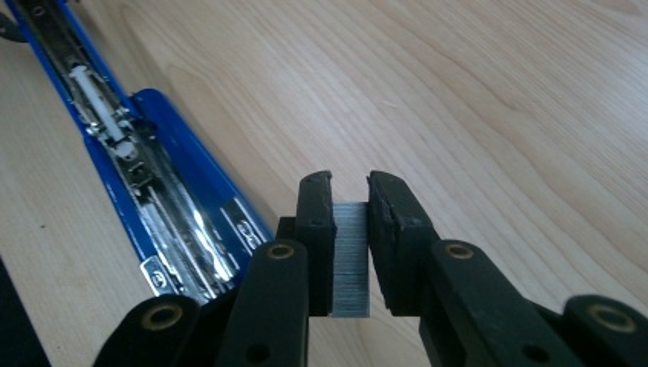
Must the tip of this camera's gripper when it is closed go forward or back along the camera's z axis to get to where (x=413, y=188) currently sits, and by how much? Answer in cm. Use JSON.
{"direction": "forward", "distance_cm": 5.4}

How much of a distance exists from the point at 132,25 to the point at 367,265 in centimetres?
21.3

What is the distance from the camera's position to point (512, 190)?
0.535 feet

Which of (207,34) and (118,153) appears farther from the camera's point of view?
(207,34)

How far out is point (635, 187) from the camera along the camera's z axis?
0.16m

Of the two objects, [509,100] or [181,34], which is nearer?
[509,100]

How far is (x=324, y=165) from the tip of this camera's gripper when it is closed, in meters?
0.06

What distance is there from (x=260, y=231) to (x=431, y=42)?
142 millimetres

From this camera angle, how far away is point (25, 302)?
0.16m

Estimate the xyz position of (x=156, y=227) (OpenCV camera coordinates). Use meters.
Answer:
(-0.075, 0.020, 0.149)

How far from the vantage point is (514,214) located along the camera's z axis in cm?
16.0

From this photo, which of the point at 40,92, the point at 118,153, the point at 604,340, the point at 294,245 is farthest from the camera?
the point at 40,92

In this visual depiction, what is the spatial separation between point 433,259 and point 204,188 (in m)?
0.12

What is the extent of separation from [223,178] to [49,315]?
0.11 meters

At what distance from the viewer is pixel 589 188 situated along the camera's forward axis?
0.528ft

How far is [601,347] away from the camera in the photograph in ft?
0.17

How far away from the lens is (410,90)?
18.2 cm

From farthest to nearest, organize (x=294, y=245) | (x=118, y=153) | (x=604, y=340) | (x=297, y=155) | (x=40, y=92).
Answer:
(x=40, y=92)
(x=297, y=155)
(x=118, y=153)
(x=294, y=245)
(x=604, y=340)

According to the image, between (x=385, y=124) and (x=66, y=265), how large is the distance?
179 mm

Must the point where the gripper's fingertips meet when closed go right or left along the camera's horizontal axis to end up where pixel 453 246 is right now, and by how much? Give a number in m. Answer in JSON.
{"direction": "right", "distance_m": 0.020}

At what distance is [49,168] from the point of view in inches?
7.20

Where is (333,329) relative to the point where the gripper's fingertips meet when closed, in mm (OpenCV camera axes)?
(-4, 60, 38)

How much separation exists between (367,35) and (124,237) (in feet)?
0.57

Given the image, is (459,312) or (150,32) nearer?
(459,312)

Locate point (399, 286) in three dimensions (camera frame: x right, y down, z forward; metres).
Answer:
(0.018, 0.024, 0.077)

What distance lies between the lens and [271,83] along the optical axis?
18.9 centimetres

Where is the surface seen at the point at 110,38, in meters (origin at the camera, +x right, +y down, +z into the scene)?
(-0.133, -0.090, 0.206)
